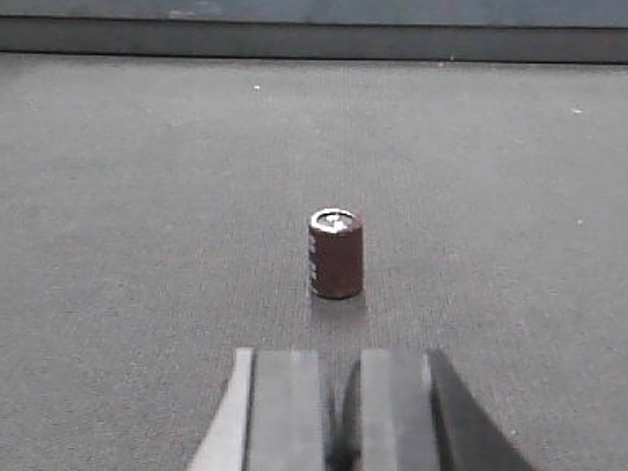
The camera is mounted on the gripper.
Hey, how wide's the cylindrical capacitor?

0.029 meters.

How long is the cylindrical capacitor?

0.048 meters.

